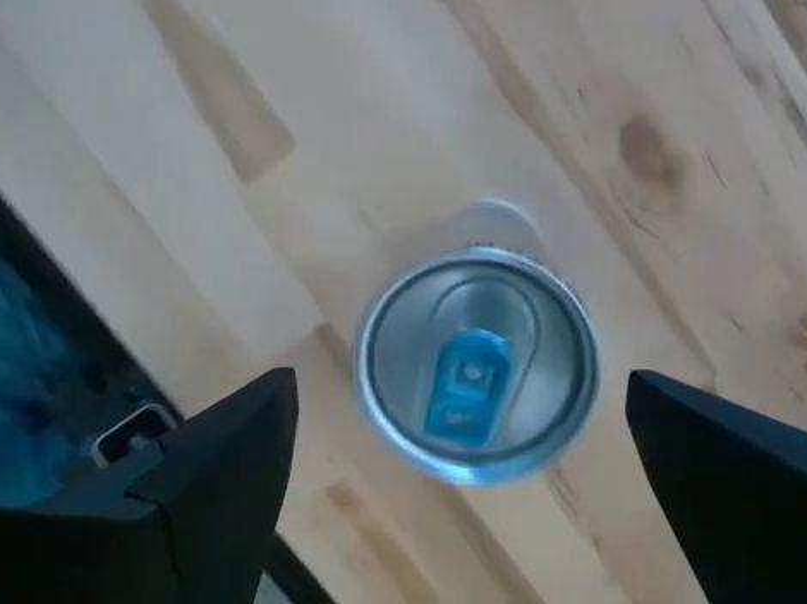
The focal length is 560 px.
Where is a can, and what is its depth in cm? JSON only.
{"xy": [474, 347], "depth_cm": 11.8}
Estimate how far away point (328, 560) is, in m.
0.294
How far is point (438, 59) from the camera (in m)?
0.231
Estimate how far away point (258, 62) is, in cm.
24.0
